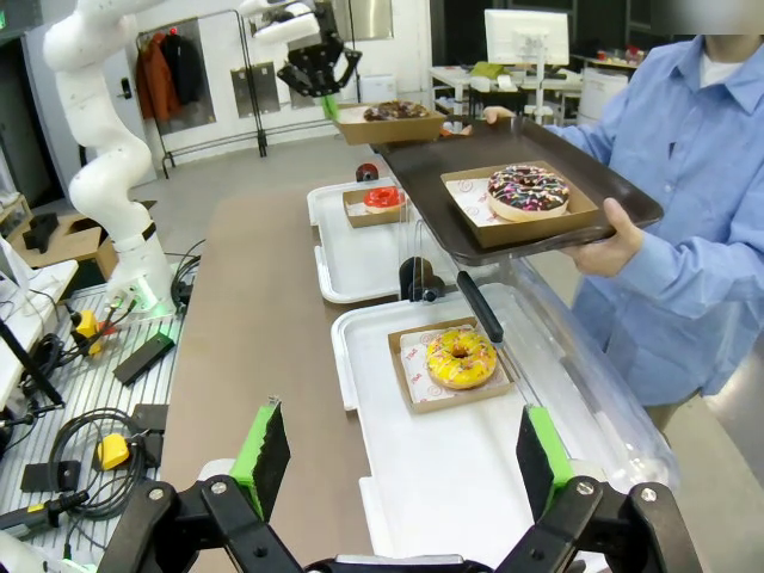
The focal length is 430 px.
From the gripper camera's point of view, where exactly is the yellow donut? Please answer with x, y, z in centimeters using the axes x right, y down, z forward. (9.5, 8.1, 56.4)
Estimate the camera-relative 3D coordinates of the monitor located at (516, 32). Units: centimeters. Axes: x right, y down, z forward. (75.2, -154.5, 214.3)
